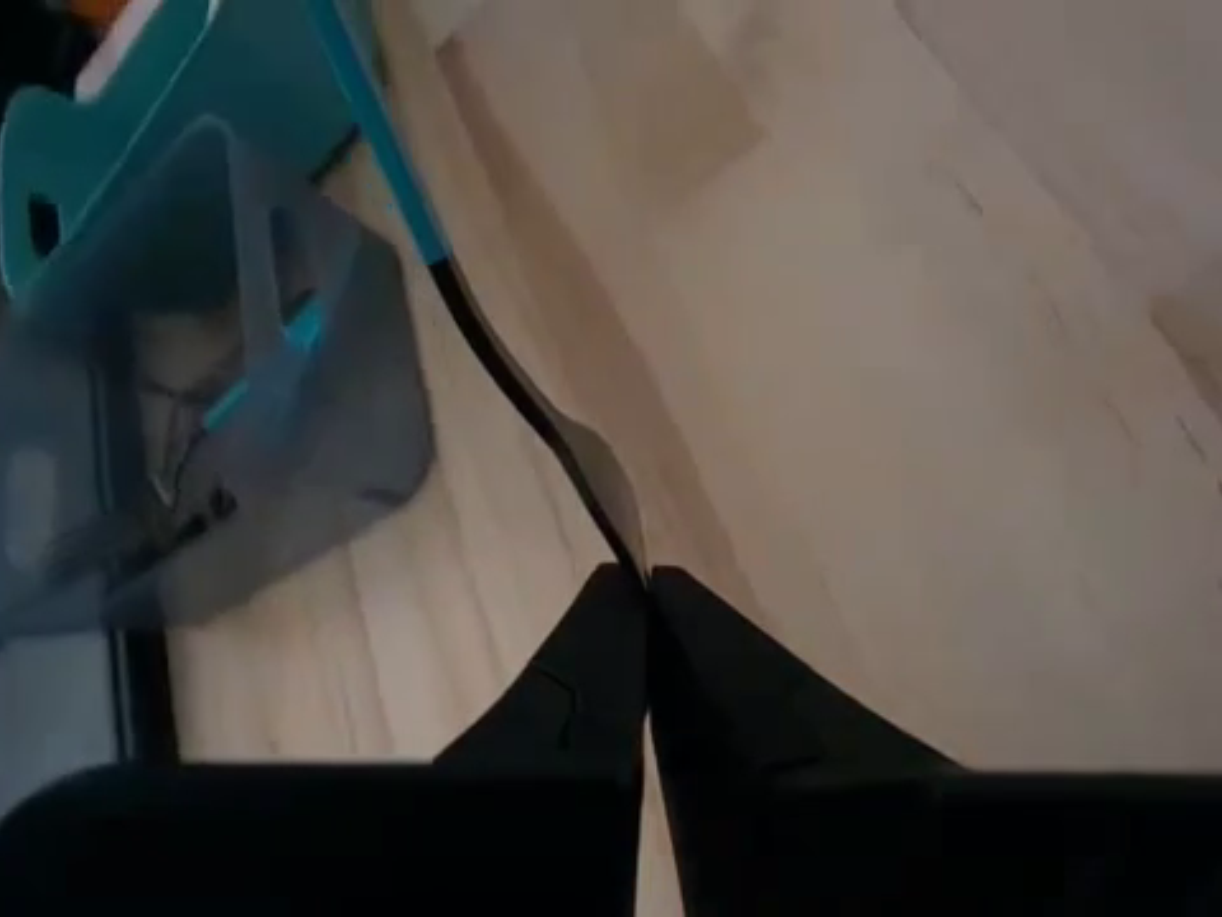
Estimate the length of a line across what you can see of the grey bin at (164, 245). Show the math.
Actual span ≈ 18.6 cm
Edge pixels: (178, 140), (211, 613)
Apparent span = √((211 - 178)² + (613 - 140)²) = 474 px
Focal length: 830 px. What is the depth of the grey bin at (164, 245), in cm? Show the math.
Depth = focal length × actual span / apparent span = 830 × 18.6 / 474 = 32.6 cm
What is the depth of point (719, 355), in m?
0.241
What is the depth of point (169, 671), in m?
0.379
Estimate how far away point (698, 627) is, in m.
0.084
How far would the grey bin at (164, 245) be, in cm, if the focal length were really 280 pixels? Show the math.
Depth = focal length × actual span / apparent span = 280 × 18.6 / 474 = 11.0 cm
